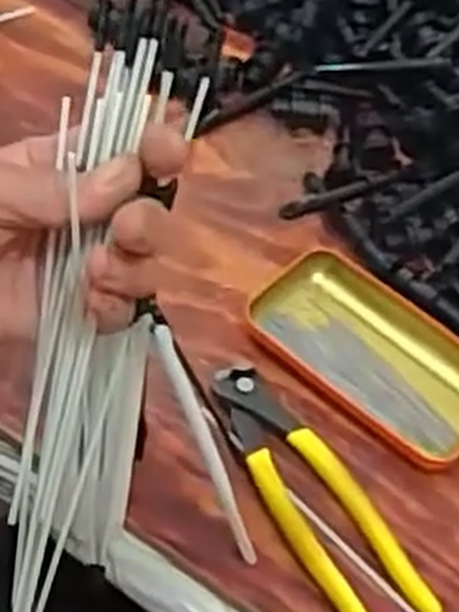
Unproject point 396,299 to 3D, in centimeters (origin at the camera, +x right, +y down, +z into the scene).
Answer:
(9.7, -0.3, 59.7)

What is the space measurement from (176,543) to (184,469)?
0.143 feet

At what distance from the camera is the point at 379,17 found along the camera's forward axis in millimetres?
730

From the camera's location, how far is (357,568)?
502 mm

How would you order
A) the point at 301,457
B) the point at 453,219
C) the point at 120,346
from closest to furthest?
the point at 120,346 → the point at 301,457 → the point at 453,219

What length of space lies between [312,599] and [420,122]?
333 mm

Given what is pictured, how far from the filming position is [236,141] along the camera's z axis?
69.8cm

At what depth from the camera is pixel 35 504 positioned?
430 millimetres

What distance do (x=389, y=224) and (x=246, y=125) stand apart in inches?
5.39

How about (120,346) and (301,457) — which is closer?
(120,346)

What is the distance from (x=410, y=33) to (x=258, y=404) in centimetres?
31.1

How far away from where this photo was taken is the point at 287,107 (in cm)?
70.1

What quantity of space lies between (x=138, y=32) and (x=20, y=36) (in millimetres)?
398

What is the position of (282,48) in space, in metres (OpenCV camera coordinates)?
(0.037, -0.182, 0.740)

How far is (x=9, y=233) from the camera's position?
38.4 centimetres

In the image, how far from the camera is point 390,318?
59.5 cm

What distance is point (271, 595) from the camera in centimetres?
49.3

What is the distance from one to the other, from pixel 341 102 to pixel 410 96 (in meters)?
0.047

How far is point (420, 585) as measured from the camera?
0.498 meters

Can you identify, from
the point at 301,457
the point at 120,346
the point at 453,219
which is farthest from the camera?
the point at 453,219

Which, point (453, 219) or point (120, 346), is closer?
point (120, 346)

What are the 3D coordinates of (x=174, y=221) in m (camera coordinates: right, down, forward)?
(-0.035, -0.053, 0.650)
